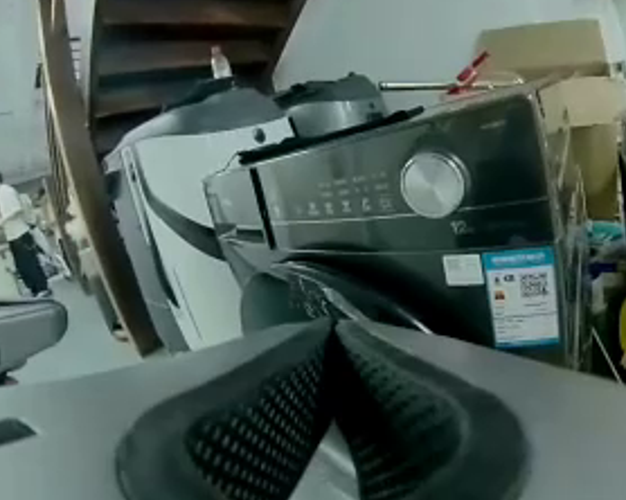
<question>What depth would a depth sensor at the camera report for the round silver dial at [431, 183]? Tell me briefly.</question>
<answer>The round silver dial at [431, 183] appears at a camera distance of 33.0 centimeters.</answer>
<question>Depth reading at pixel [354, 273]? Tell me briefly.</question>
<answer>Pixel [354, 273] is at a depth of 46.9 centimeters.</answer>
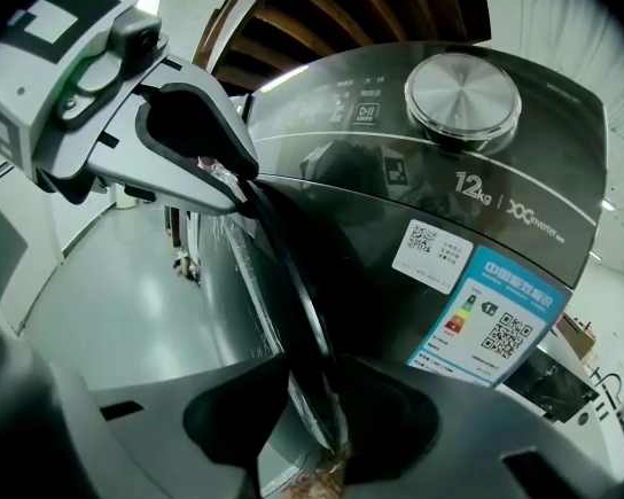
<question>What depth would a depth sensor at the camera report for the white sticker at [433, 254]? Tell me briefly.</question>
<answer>The white sticker at [433, 254] appears at a camera distance of 9.6 centimeters.</answer>
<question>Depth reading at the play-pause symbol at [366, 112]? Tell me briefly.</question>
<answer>The play-pause symbol at [366, 112] is at a depth of 11.4 centimeters.</answer>
